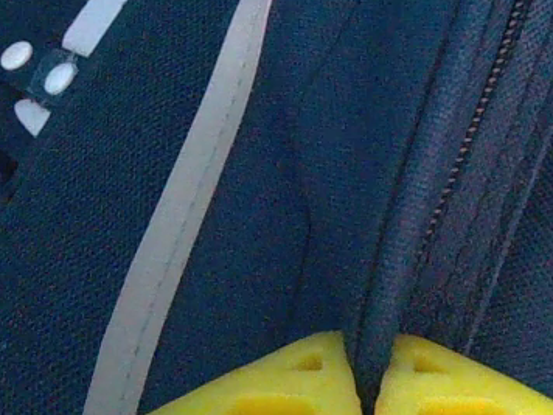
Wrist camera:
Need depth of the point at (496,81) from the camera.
It's about 8.0 cm away.
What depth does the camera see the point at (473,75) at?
The camera is 7.8 cm from the point at (473,75).
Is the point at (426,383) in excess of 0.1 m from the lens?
No
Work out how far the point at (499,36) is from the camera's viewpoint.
I'd say 7.9 cm.
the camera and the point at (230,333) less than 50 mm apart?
No
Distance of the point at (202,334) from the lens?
That's 11.5 cm.
